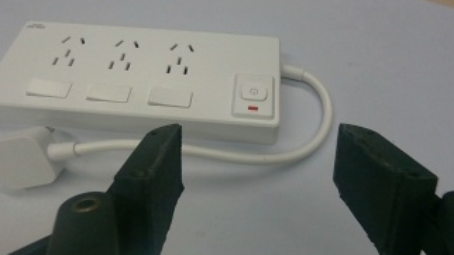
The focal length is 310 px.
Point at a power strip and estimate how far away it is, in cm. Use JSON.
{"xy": [126, 79], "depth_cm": 22.5}
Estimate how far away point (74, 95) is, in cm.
21.7
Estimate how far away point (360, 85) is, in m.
0.25
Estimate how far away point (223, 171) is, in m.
0.21
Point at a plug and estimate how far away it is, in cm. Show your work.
Location: (23, 166)
Edge pixels: (15, 132), (31, 185)
Size in the image = sqrt((31 - 15)^2 + (185 - 132)^2) = 55 px
True size ≈ 3.6 cm
Depth = focal length * true size / size in the image = 310 * 3.6 / 55 = 20.3 cm
